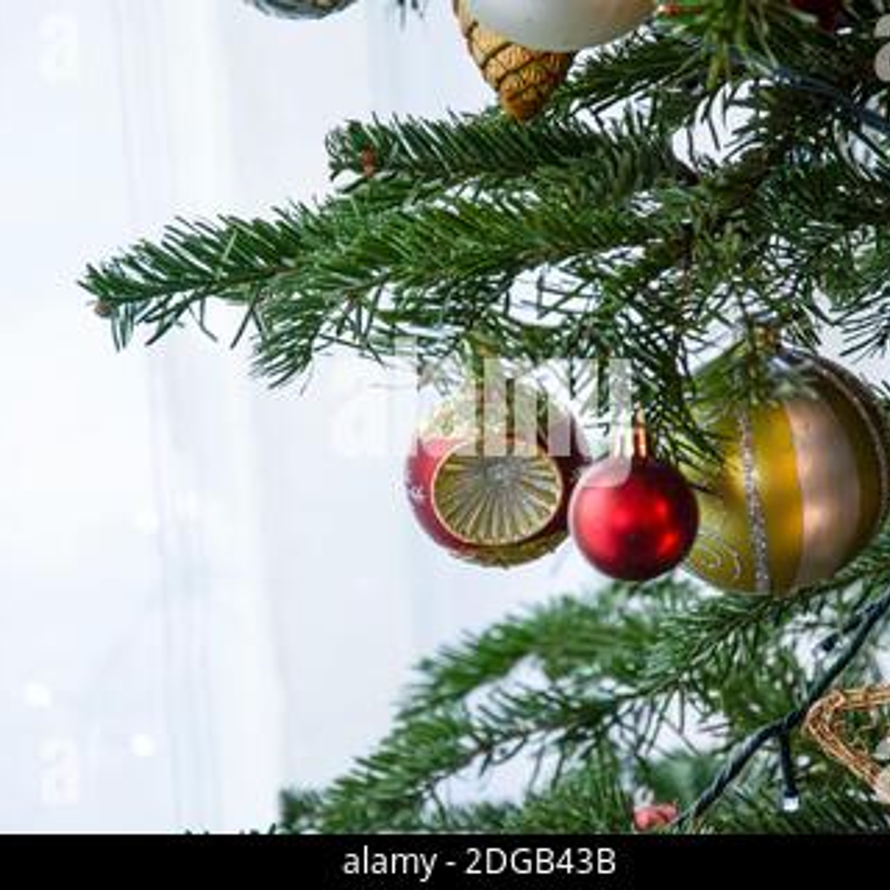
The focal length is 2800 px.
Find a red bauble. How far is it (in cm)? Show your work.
Pixel: (493, 482)
Endpoints: (407, 488), (579, 474)
Span in pixels = sqrt((579 - 407)^2 + (488 - 474)^2) = 173 px
Actual span ≈ 5.9 cm
Depth = focal length * actual span / span in pixels = 2800 * 5.9 / 173 = 95.5 cm
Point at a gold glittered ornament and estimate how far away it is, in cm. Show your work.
Pixel: (794, 482)
Endpoints: (730, 588), (855, 379)
Span in pixels = sqrt((855 - 730)^2 + (588 - 379)^2) = 244 px
Actual span ≈ 8.1 cm
Depth = focal length * actual span / span in pixels = 2800 * 8.1 / 244 = 93.0 cm
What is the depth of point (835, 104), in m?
0.933
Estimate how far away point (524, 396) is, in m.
0.918
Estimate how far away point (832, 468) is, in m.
0.925
